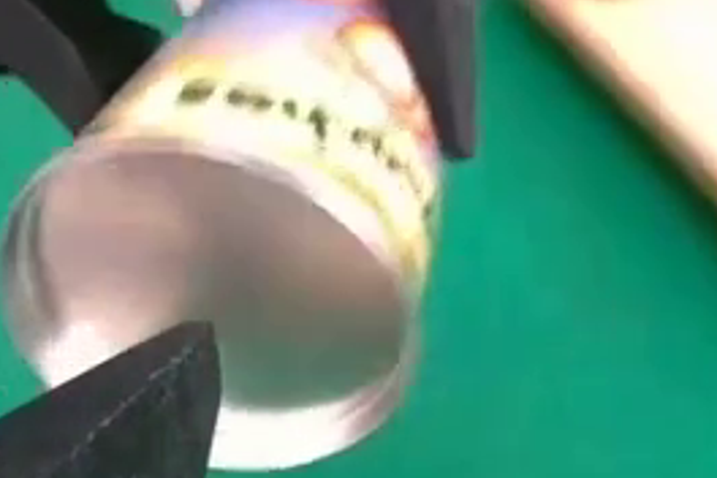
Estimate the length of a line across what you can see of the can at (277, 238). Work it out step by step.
Real size ≈ 6.3 cm
Edge pixels: (122, 89), (410, 365)
Size in the image = √((410 - 122)² + (365 - 89)²) = 399 px
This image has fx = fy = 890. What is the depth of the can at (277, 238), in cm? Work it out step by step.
Distance = focal length × real size / size in the image = 890 × 6.3 / 399 = 14.1 cm
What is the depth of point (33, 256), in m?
0.138
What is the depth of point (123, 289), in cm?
14.1
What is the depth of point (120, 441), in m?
0.080
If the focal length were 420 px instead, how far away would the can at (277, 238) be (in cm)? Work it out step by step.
Distance = focal length × real size / size in the image = 420 × 6.3 / 399 = 6.6 cm
